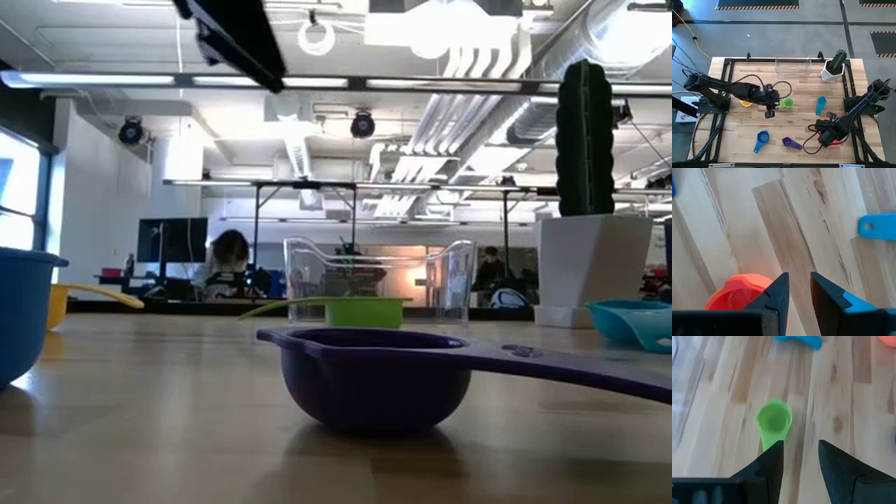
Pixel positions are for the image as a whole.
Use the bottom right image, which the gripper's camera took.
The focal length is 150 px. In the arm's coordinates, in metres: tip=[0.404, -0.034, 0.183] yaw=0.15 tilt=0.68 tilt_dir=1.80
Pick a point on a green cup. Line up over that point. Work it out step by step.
Green cup: at (774, 420)
Where the gripper would land: (801, 462)
Error right in the image ≈ -0.053 m
Error up in the image ≈ 0.085 m
Image right, in the arm's axes = (cos(yaw), sin(yaw)) = (cos(0.15), sin(0.15)) = (0.989, 0.149)
Image up, in the arm's axes = (-sin(yaw), cos(yaw)) = (-0.149, 0.989)
Move = error right × image right + error up × image up = -0.053 × (0.989, 0.149) + 0.085 × (-0.149, 0.989) = (-0.065, 0.076) m
Target = tip + move = (0.404, -0.034) + (-0.065, 0.076) = (0.339, 0.042) m
Length of the move = √((-0.065)² + 0.076²) = 0.100 m
Lined up before the move (within 0.02 m)? 0.100 ≥ 0.02, so no
